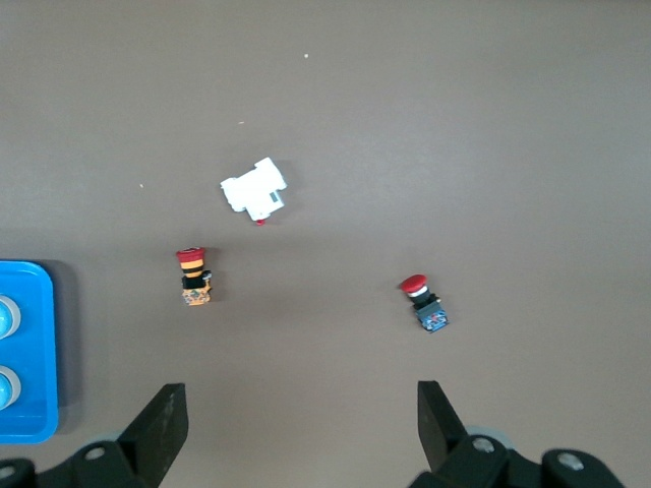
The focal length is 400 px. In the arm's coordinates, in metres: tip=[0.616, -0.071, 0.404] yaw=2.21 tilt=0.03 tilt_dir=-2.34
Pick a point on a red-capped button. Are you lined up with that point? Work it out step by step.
Red-capped button: at (414, 282)
Spot straight below the gripper: (319, 262)
Error right in the image ≈ 0.134 m
Error up in the image ≈ -0.029 m
Image right, in the arm's axes = (cos(yaw), sin(yaw)) = (cos(2.21), sin(2.21)) = (-0.597, 0.803)
Image up, in the arm's axes = (-sin(yaw), cos(yaw)) = (-0.803, -0.597)
Move = error right × image right + error up × image up = 0.134 × (-0.597, 0.803) + (-0.029) × (-0.803, -0.597) = (-0.057, 0.125) m
Target = tip + move = (0.616, -0.071) + (-0.057, 0.125) = (0.559, 0.054) m
Distance to move = √((-0.057)² + 0.125²) = 0.137 m
Lined up (within 0.02 m)? 0.137 ≥ 0.02, so no
